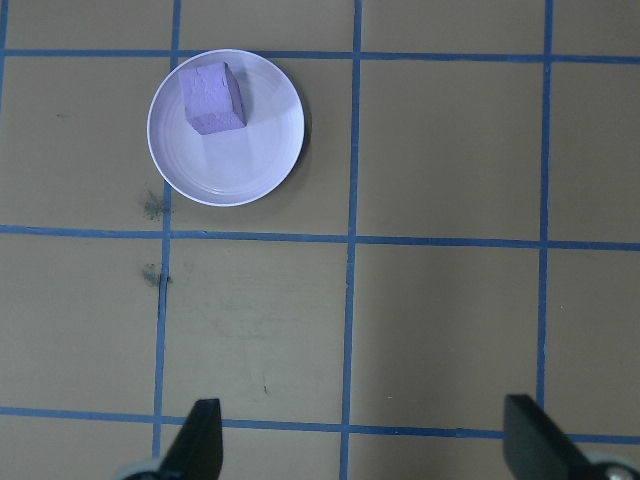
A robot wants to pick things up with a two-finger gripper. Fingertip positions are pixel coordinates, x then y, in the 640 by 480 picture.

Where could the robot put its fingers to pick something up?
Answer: [[182, 106], [245, 94]]

